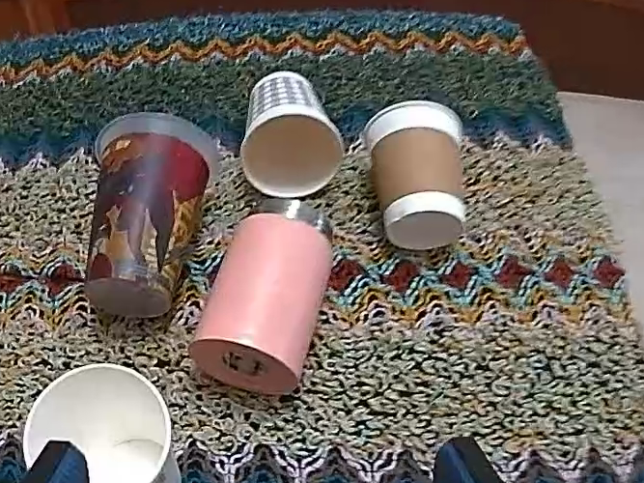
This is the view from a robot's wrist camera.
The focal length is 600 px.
Suppose the robot spins its wrist half a turn around the camera's viewing axis. Would the white paper cup near x=294, y=148 then appear left or right of the brown sleeved cup near x=411, y=143? right
In the image, which direction should the pink cup near x=266, y=296 be nudged to increase its distance from the brown sleeved cup near x=411, y=143, right or left? left
